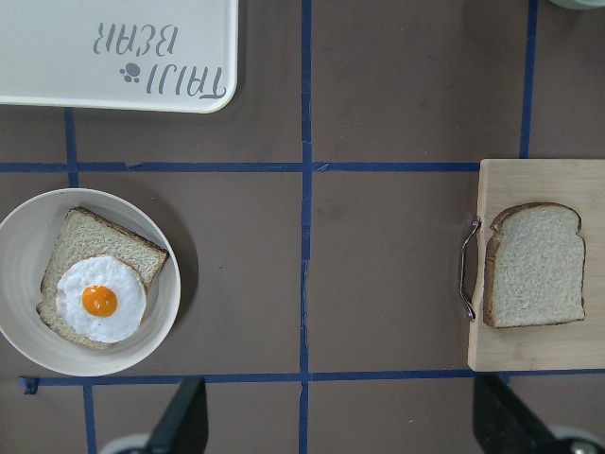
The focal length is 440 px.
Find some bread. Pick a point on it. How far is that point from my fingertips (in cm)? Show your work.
Where the fingertips would meet: at (337, 388), depth ≈ 16.0 cm
Bread: at (536, 250), depth ≈ 46.5 cm
Forward = object depth - fingertip depth = 46.5 - 16.0 = 30.5 cm
Right of the fingertips ≈ 23.3 cm
Down from the fingertips ≈ -3.2 cm
Total distance = sqrt(forward^2 + right^2 + down^2) = sqrt(30.5^2 + 23.3^2 + (-3.2)^2) = 38.5 cm
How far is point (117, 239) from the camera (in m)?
0.447
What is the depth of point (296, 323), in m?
0.493
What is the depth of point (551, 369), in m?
0.500
